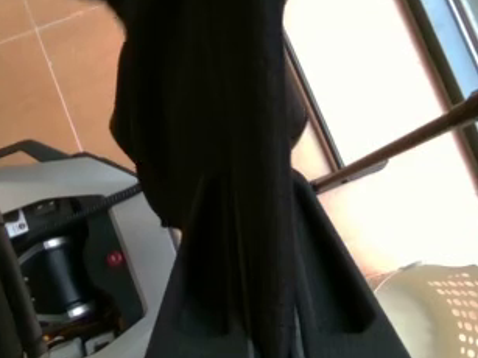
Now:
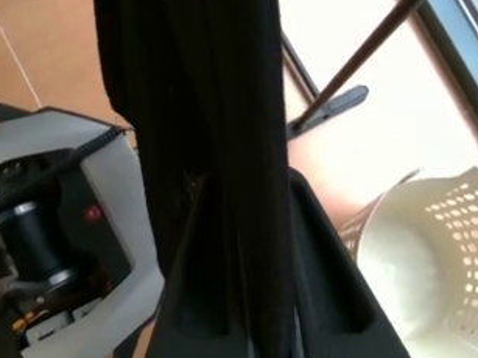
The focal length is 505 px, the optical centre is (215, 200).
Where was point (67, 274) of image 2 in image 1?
[85, 309]
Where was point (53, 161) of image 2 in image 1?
[85, 205]
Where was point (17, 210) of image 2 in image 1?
[46, 245]
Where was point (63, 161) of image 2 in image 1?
[93, 206]
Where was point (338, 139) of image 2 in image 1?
[354, 202]
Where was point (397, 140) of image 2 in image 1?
[410, 210]
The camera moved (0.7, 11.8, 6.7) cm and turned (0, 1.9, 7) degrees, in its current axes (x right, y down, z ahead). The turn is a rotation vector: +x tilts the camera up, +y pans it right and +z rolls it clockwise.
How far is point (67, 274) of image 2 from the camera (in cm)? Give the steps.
Same point in image 1: (85, 309)
Lens distortion: small
Corrected for the turn = (85, 309) rotated by (0, -1.9, -7) degrees = (81, 326)
Disparity in y = 326 - 274 = 52 px
Pixels from centre = 326 - 200 = 126 px
Depth = (focal length * move down - pixels from centre * move ahead) / disparity = (505 * 11.8 - 126 * 6.7) / 52 = (5959 - 844.2) / 52 = 5114.8 / 52 = 98.4 cm
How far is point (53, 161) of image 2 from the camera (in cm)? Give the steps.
Same point in image 1: (85, 205)
Lens distortion: small
Corrected for the turn = (85, 205) rotated by (0, -1.9, -7) degrees = (69, 222)
Disparity in y = 222 - 161 = 61 px
Pixels from centre = 222 - 200 = 22 px
Depth = (focal length * move down - pixels from centre * move ahead) / disparity = (505 * 11.8 - 22 * 6.7) / 61 = (5959 - 147.4) / 61 = 5811.6 / 61 = 95.3 cm
